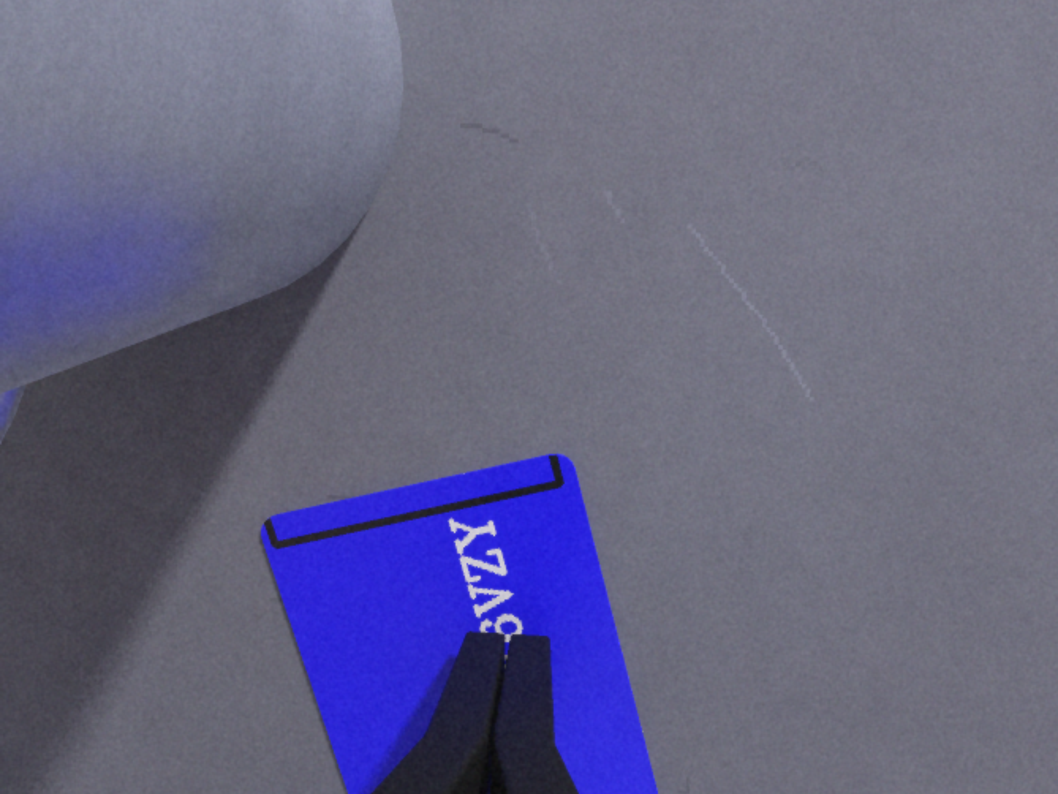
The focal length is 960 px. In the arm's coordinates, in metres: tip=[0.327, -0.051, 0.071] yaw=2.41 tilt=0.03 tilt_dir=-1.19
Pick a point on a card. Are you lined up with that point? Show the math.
Card: pixel (442, 582)
Spot straight below the gripper: (509, 665)
Gap right in the image: about -0.012 m
Gap up in the image: about 0.015 m
Image right, in the arm's axes = (cos(yaw), sin(yaw)) = (cos(2.41), sin(2.41)) = (-0.744, 0.668)
Image up, in the arm's axes = (-sin(yaw), cos(yaw)) = (-0.668, -0.744)
Move = gap right * image right + gap up * image up = -0.012 * (-0.744, 0.668) + 0.015 * (-0.668, -0.744) = (-0.001, -0.019) m
New position = tip + move = (0.327, -0.051) + (-0.001, -0.019) = (0.326, -0.070) m
Length of the move = sqrt((-0.001)^2 + (-0.019)^2) = 0.019 m
Lined up (within 0.02 m)? 0.019 < 0.02, so yes
